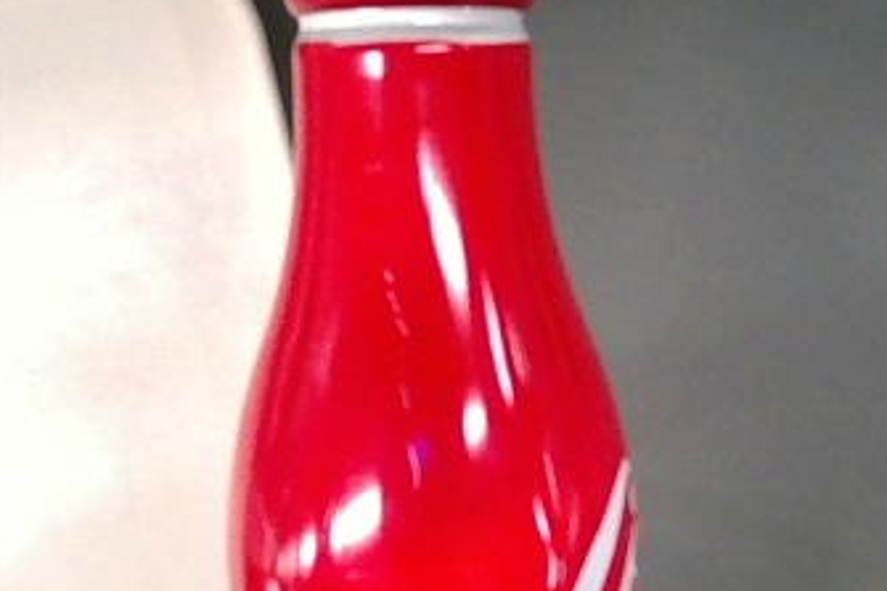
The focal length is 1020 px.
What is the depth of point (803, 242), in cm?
28.8
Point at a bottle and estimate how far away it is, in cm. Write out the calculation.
Position in the image: (432, 520)
Edges: (252, 385), (607, 385)
Apparent size = 607 - 252 = 355 px
Actual size ~ 3.9 cm
Depth = focal length * actual size / apparent size = 1020 * 3.9 / 355 = 11.2 cm
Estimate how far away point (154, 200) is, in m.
0.281
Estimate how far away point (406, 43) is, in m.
0.102
